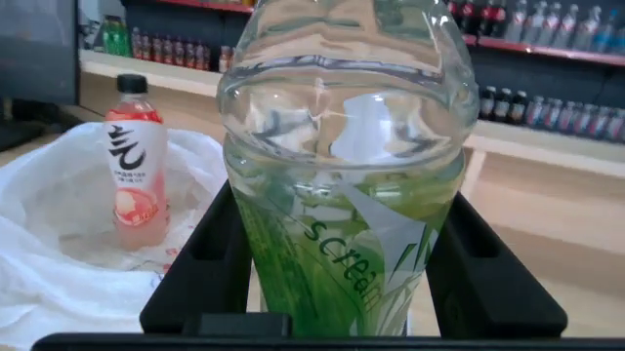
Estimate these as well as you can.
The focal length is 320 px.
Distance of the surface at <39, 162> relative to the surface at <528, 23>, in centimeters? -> 216.2 centimeters
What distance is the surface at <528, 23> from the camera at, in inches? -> 67.6 inches
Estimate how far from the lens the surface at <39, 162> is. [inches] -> 13.9 inches
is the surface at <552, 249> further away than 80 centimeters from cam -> No
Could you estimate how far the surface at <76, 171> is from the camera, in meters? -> 0.408 meters
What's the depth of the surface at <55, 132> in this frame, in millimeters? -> 717 millimeters
